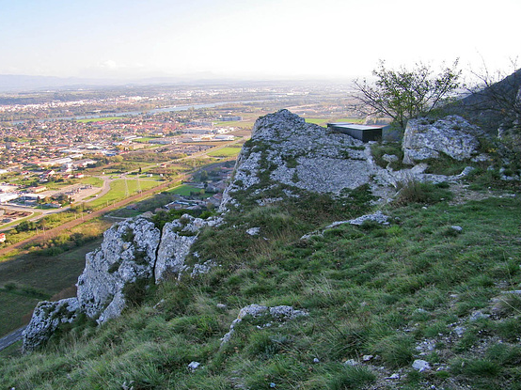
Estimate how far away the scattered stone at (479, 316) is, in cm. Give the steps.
Edges: (468, 318), (490, 314)
Physical size ≈ 26.3 cm
Size in the image = √((490 − 468)² + (318 − 314)²) = 22 px
Focal length ≈ 350 px
Distance from the camera = focal length × physical size ÷ size in the image = 350 × 26.3 ÷ 22 = 418.4 cm
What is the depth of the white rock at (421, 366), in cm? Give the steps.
Edges: (411, 364), (430, 367)
Physical size ≈ 19.3 cm
Size in the image = √((430 − 411)² + (367 − 364)²) = 19 px
Distance from the camera = focal length × physical size ÷ size in the image = 350 × 19.3 ÷ 19 = 355.5 cm
